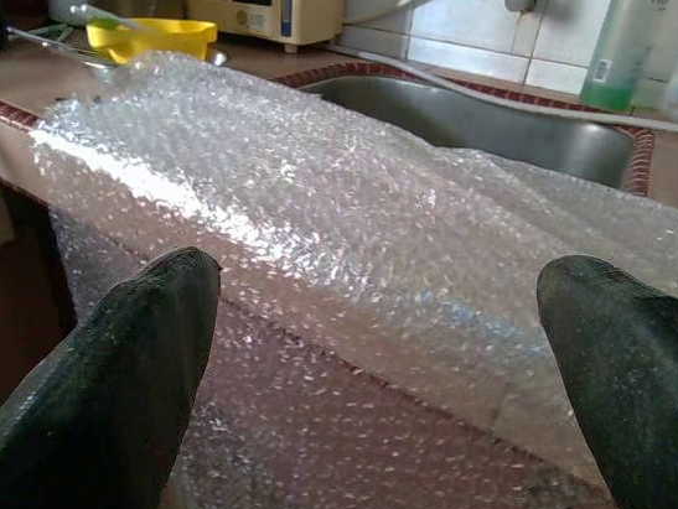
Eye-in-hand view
camera range to the wrap seen at (311, 211): 27.1 centimeters
camera-to-surface at (122, 505) distance: 6.2 centimeters
the surface at (243, 124) depth (from camera): 35.9 centimeters
the surface at (480, 52) depth (from camera): 72.2 centimeters
the surface at (576, 358) or the surface at (558, 109) in front: the surface at (576, 358)
camera proximity the surface at (200, 183) vs the surface at (576, 62): the surface at (200, 183)
